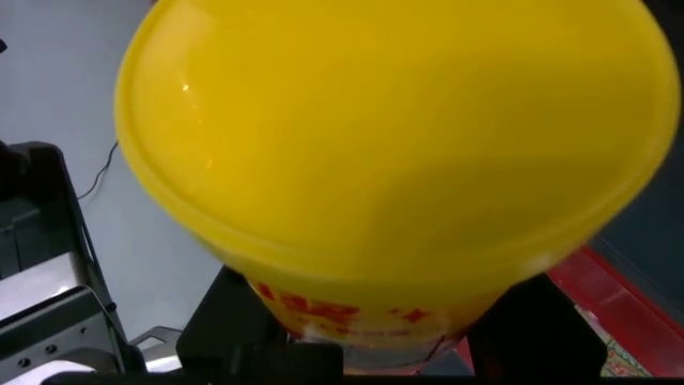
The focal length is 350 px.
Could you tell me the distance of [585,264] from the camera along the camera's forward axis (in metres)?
0.238

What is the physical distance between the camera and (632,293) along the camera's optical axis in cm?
21.7

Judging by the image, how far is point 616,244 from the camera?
0.222 m

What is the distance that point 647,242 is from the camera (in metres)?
0.223

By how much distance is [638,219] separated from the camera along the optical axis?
0.233 meters

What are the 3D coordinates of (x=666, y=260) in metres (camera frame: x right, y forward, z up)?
(0.202, 0.217, -0.042)

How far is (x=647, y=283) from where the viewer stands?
0.211 metres

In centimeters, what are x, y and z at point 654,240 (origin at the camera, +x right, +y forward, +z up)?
(20.2, 22.4, -3.1)

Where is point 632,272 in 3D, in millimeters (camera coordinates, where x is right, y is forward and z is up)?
(180, 215, -50)

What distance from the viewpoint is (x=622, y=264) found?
0.717ft

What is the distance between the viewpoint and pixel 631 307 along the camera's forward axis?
21.9 cm

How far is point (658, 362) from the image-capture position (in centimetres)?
21.9
